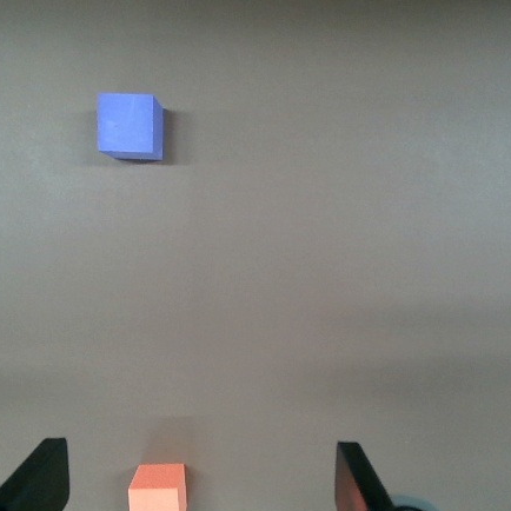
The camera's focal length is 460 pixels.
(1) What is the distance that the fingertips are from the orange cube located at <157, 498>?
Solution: 44.1 centimetres
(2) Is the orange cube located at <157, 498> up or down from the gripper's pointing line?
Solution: down
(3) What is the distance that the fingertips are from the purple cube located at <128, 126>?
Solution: 40.6 centimetres
